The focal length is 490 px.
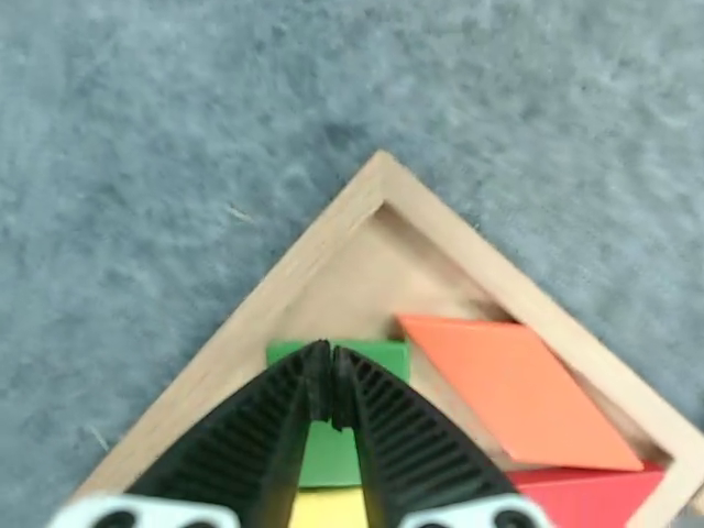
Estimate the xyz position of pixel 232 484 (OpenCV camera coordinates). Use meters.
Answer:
(-0.021, 0.036, 0.081)

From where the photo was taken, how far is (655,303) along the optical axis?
0.455 feet

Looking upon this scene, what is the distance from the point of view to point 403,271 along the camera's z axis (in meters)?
0.132

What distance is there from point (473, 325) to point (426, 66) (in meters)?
0.071

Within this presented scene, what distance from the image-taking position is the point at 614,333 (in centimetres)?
13.8

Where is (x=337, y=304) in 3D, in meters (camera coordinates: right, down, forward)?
(-0.007, 0.010, 0.131)

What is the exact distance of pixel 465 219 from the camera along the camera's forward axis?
0.135 metres

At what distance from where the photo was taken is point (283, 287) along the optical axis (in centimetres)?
12.4

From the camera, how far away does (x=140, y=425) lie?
12.1 cm

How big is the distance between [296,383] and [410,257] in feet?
0.150

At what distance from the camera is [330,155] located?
5.24 inches

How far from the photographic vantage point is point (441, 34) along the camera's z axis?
0.135m

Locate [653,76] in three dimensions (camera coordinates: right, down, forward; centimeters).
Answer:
(8.1, -5.3, 13.9)

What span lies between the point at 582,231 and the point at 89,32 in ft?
0.465

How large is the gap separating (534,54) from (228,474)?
128mm

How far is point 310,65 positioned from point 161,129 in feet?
0.140

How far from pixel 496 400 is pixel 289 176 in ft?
0.259

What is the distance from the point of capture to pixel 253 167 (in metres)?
0.132
